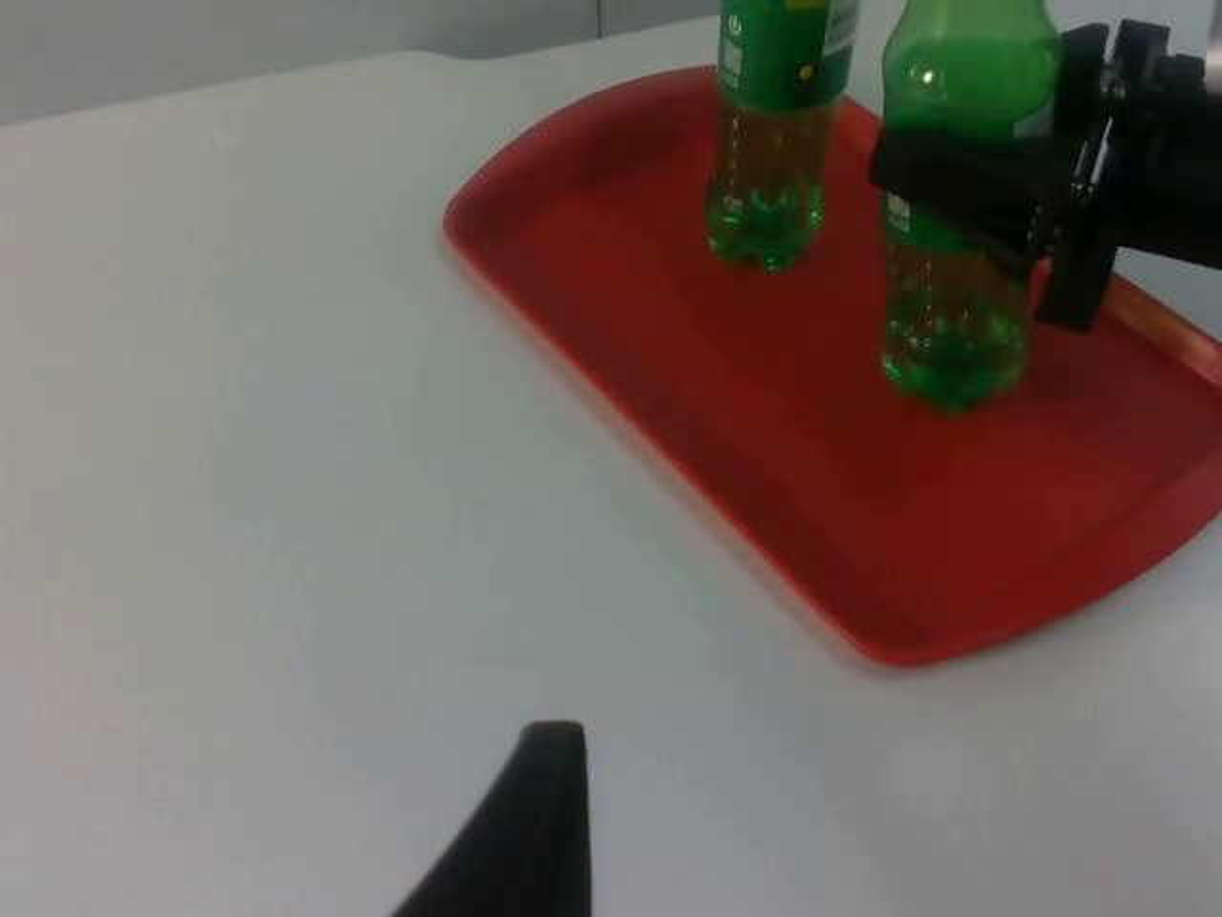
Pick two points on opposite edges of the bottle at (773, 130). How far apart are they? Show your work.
Physical span ~ 5.3 cm
Opposite edges: (718, 126), (830, 136)
Span in the image = sqrt((830 - 718)**2 + (136 - 126)**2) = 112 px
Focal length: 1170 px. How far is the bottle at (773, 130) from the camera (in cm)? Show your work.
Depth = focal length * physical span / span in the image = 1170 * 5.3 / 112 = 55.4 cm
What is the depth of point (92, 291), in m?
0.588
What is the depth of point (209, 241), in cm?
61.6
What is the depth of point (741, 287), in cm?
59.8
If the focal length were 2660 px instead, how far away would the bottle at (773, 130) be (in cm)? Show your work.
Depth = focal length * physical span / span in the image = 2660 * 5.3 / 112 = 125.9 cm
